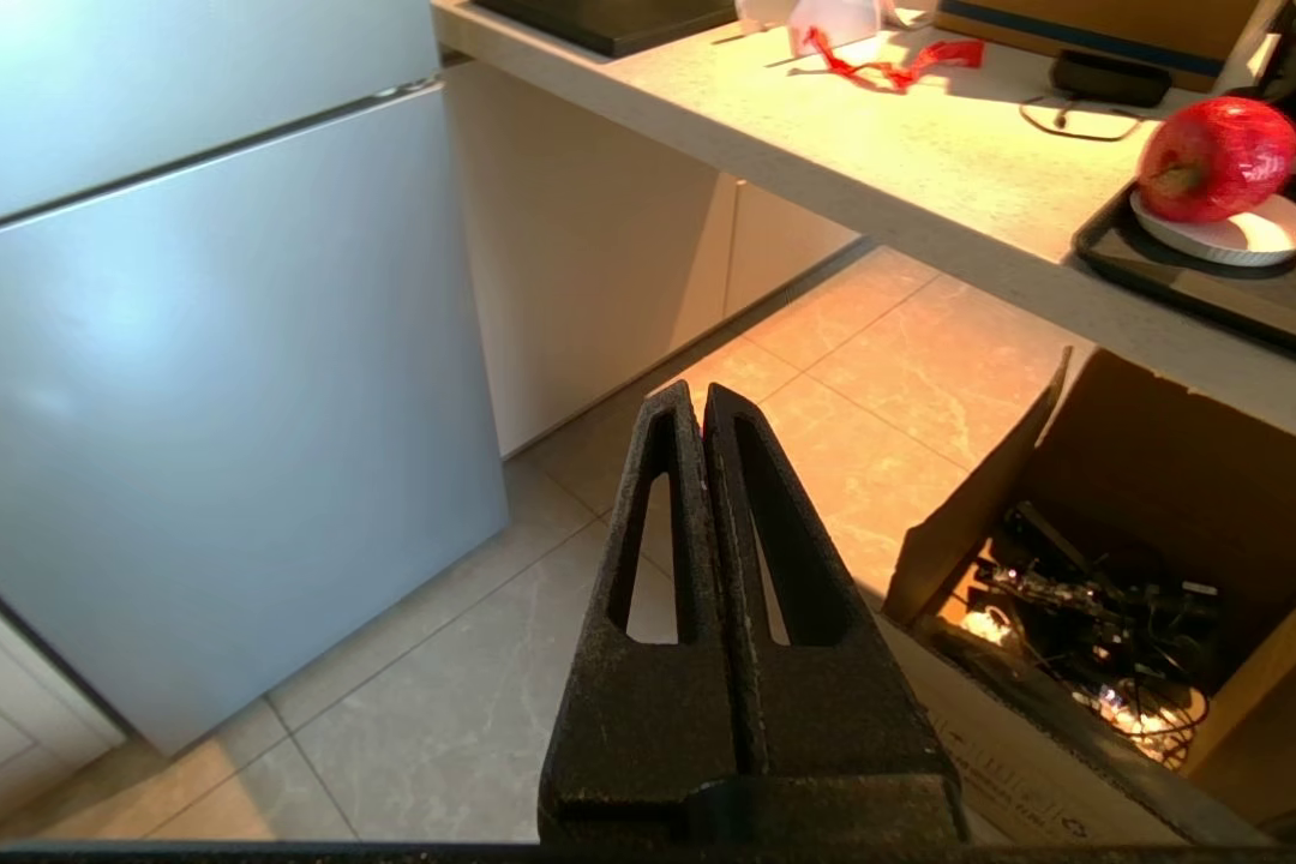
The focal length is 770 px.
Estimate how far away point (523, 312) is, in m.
1.18
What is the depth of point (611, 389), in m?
1.45
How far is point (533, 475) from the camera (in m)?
1.40
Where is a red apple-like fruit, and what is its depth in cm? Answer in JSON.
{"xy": [1215, 166], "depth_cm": 46.2}
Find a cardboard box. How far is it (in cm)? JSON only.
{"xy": [1269, 523], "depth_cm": 97.3}
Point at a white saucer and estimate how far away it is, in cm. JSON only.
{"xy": [1258, 238], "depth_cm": 46.7}
